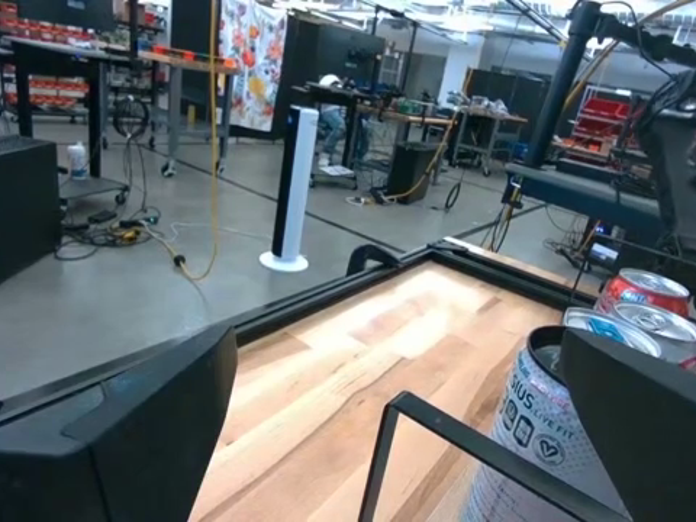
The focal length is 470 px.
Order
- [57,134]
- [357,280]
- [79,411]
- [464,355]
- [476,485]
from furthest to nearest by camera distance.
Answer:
[57,134] → [357,280] → [464,355] → [476,485] → [79,411]

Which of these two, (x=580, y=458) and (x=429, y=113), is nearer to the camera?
(x=580, y=458)

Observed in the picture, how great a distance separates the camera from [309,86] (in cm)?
398.9

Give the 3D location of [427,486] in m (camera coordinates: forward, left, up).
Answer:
(0.359, -0.061, -0.175)

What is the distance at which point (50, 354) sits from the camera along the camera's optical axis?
160.2cm

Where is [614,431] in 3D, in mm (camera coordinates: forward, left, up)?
(87, -50, -32)

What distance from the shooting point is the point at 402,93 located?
4584 millimetres

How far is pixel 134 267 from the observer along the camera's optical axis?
2297mm

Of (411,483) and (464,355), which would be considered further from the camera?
(464,355)

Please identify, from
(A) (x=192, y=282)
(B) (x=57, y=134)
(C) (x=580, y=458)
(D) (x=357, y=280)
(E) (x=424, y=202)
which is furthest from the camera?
(E) (x=424, y=202)

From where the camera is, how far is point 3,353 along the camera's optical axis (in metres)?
1.57

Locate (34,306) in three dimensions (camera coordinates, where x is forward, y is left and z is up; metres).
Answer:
(1.858, 1.237, -0.180)

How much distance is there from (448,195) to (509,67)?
1447 millimetres

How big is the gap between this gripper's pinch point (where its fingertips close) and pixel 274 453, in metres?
0.30

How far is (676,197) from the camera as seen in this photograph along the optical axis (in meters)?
0.66

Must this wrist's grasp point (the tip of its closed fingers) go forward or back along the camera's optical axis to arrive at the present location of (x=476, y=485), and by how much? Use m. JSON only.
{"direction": "forward", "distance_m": 0.089}

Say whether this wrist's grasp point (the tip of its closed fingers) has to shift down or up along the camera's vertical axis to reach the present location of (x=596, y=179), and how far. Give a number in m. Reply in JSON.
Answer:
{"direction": "up", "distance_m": 0.225}

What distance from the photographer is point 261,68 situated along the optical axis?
4553mm

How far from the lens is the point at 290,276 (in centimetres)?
249.0

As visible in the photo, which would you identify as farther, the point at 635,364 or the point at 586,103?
the point at 586,103

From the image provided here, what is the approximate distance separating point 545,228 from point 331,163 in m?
2.01

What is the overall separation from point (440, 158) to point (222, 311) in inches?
134.27

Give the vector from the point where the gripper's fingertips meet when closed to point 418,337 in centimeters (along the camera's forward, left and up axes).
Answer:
(47.6, -7.5, -7.5)

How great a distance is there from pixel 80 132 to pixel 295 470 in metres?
4.16

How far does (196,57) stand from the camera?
3.57m

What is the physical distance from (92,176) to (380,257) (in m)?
2.95

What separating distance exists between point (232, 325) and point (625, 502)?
1.495 feet
